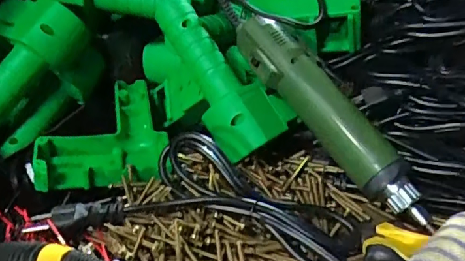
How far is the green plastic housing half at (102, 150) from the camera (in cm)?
47.5
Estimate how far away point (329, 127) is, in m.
0.38
